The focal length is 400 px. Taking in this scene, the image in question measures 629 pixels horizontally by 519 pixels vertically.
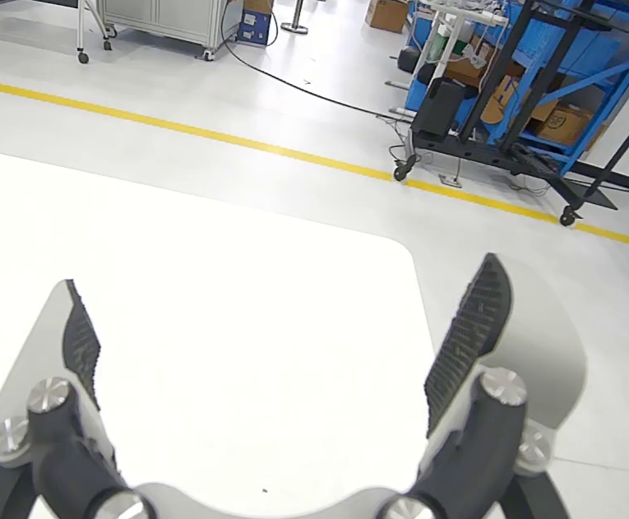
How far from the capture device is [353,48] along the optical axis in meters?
4.293

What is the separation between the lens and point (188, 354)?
12.86 inches

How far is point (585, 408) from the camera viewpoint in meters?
1.417

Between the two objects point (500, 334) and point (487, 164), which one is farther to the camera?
point (487, 164)

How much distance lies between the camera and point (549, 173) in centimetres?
239.7

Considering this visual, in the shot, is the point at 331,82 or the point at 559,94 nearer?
the point at 559,94

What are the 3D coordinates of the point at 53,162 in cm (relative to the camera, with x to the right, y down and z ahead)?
(-119.2, -45.6, 165.2)

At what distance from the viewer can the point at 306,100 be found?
2.879 m

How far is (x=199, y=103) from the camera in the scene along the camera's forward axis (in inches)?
95.94

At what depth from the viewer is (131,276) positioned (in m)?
0.365

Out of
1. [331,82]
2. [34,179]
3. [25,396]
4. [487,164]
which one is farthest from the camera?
[331,82]

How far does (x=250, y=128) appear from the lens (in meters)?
2.359

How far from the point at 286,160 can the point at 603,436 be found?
1733 millimetres

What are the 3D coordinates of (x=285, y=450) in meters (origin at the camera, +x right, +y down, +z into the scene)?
(-0.019, 0.144, 0.298)

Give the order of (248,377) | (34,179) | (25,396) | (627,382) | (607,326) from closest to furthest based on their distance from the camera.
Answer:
(25,396)
(248,377)
(34,179)
(627,382)
(607,326)

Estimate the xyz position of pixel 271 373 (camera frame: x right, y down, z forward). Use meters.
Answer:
(-0.034, 0.098, 0.340)

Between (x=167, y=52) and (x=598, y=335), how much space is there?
327.1cm

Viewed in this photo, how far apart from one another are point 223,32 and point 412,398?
12.097 feet

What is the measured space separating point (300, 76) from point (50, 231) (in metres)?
3.241

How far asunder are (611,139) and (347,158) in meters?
1.712

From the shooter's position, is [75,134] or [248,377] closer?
[248,377]

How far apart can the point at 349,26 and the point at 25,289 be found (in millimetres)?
5549

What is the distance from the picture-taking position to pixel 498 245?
2037mm
